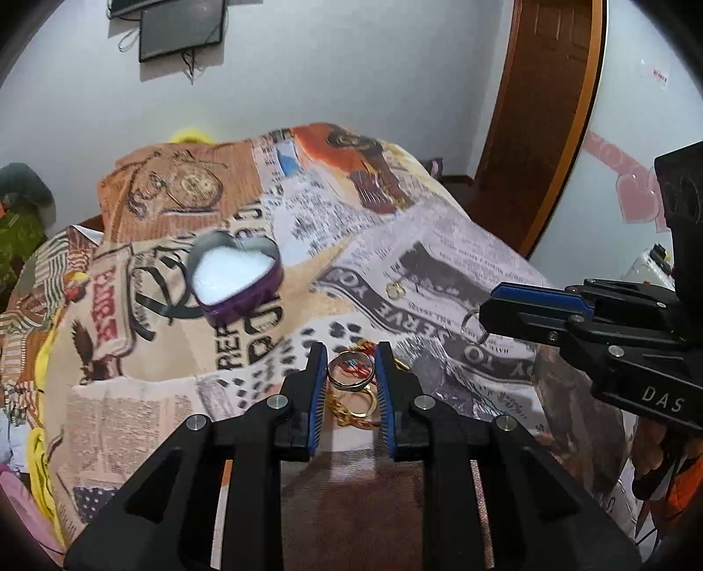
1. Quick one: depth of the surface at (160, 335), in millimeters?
212 mm
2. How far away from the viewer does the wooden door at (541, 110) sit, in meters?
1.203 m
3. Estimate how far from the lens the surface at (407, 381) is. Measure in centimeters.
9.1 cm
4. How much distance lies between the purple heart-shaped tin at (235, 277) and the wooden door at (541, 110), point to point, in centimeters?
205.2 cm
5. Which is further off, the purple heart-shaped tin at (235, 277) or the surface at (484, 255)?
the surface at (484, 255)
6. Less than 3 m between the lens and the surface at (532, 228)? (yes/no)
yes
